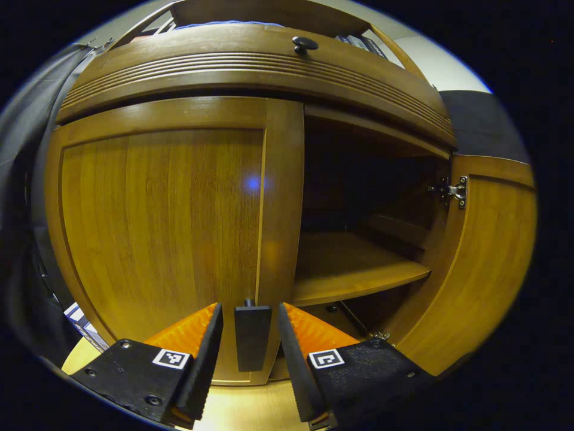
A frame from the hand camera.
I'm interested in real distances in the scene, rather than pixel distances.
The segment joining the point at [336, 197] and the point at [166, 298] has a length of 41.3 centimetres.
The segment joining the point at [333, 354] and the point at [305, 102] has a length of 19.0 centimetres.
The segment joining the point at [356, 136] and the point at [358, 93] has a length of 7.2 centimetres.
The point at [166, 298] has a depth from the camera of 13.5 centimetres.
